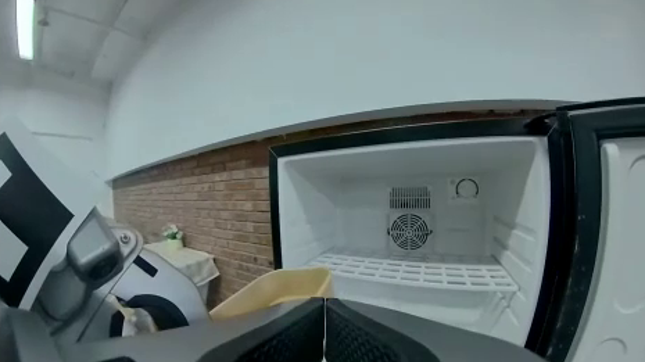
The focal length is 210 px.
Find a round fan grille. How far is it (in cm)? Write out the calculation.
Pixel: (409, 230)
Endpoints: (396, 243), (422, 218)
Size in pixels = sqrt((422 - 396)^2 + (243 - 218)^2) = 36 px
Physical size ≈ 8.0 cm
Distance = focal length * physical size / size in pixels = 210 * 8.0 / 36 = 46.7 cm
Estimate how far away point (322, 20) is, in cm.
74.4
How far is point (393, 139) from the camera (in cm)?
26.0
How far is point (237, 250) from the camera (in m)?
1.16
